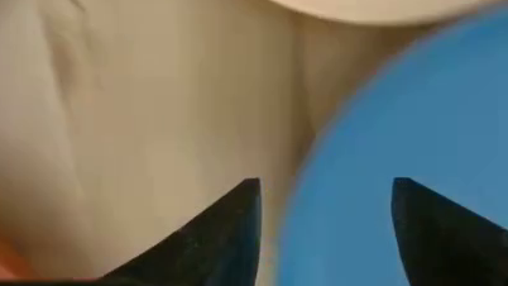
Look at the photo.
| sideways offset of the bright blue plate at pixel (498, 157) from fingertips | right by 7.5cm |
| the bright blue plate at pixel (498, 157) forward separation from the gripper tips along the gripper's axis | 5.9cm |
